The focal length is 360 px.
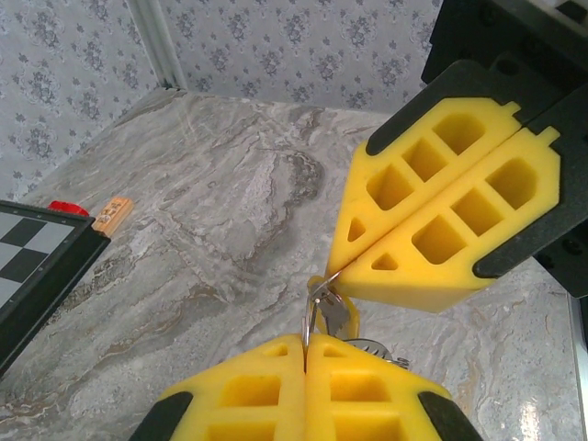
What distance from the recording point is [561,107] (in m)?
0.089

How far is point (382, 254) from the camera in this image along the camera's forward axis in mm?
96

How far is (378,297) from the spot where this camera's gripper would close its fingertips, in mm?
28

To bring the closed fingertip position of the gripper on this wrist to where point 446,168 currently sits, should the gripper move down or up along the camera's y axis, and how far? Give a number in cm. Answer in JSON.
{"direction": "up", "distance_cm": 4.9}

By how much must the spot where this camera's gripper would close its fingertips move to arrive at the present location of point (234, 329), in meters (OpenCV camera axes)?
(-0.065, 0.073, 0.267)

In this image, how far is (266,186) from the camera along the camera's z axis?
50.2 centimetres

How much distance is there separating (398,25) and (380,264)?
23.24 inches

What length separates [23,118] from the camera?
547mm

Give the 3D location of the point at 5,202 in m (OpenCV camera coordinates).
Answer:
(-0.382, -0.024, 0.464)

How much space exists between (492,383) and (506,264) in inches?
10.94

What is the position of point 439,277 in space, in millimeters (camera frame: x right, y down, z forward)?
(35, 14, 90)

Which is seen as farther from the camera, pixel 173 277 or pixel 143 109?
pixel 143 109

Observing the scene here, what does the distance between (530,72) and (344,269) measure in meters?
0.074

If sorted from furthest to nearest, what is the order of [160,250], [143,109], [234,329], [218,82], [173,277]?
[218,82] > [143,109] > [160,250] > [173,277] > [234,329]

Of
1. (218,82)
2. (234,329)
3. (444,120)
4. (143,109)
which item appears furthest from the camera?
(218,82)

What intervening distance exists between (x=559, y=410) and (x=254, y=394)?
1.068 feet

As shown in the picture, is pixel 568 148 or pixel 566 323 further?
pixel 566 323

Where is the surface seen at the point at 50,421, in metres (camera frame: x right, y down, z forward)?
(-0.220, 0.177, 0.316)

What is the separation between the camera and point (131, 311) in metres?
0.385

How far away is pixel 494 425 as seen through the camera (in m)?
0.282

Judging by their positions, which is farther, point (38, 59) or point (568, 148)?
point (38, 59)

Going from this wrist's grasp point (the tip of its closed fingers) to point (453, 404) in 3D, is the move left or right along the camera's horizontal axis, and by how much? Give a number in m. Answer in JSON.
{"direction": "right", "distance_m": 0.025}

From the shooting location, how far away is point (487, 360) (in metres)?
0.316

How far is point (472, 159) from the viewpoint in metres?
0.093

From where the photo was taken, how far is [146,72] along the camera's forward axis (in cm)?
75.4

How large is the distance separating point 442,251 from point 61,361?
0.398 m

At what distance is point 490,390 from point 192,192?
416mm
